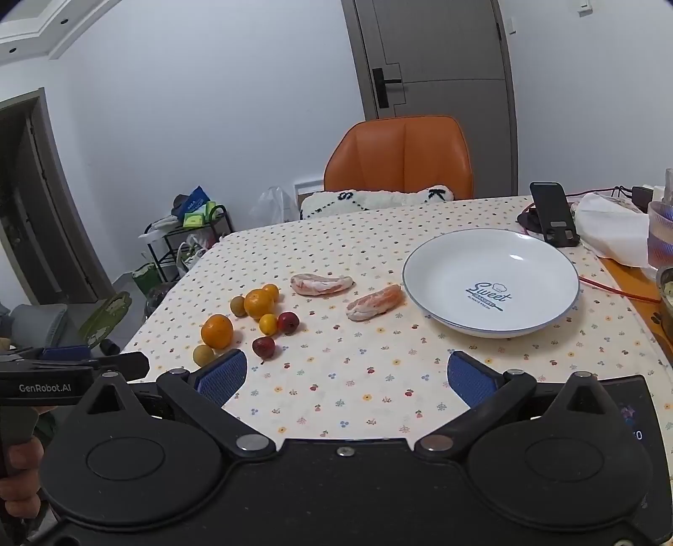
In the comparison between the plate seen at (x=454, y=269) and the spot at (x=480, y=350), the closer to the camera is the spot at (x=480, y=350).
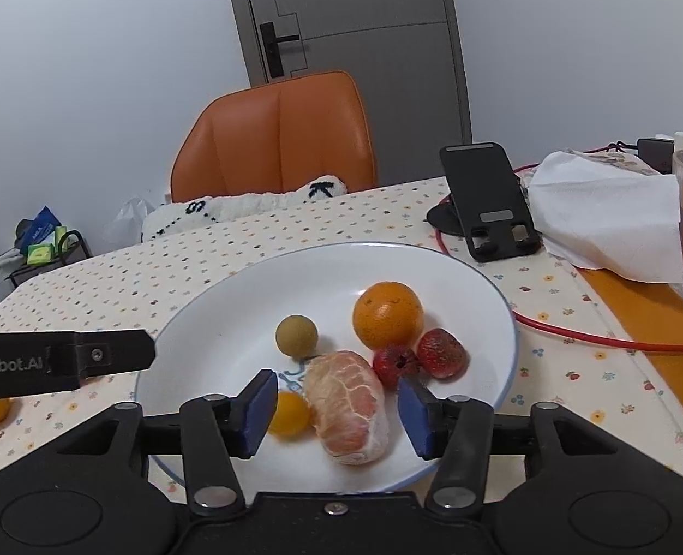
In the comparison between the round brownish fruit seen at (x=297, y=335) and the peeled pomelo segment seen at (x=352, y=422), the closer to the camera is the peeled pomelo segment.
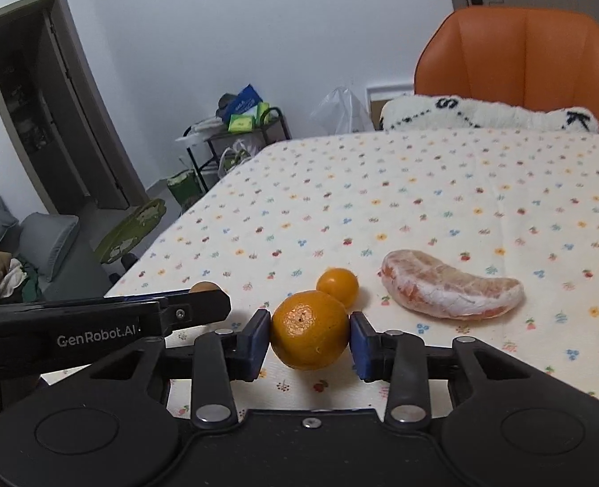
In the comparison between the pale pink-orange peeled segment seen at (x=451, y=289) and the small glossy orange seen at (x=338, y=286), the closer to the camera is the pale pink-orange peeled segment.
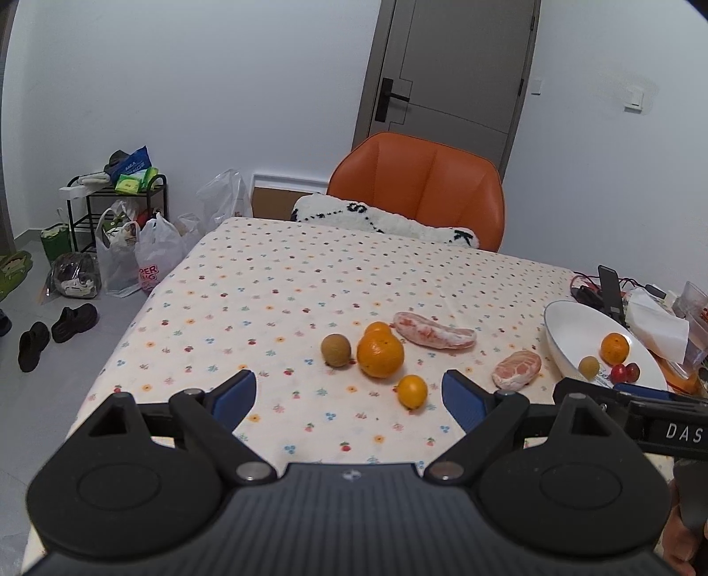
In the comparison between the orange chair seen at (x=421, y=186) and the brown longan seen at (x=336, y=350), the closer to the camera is the brown longan.
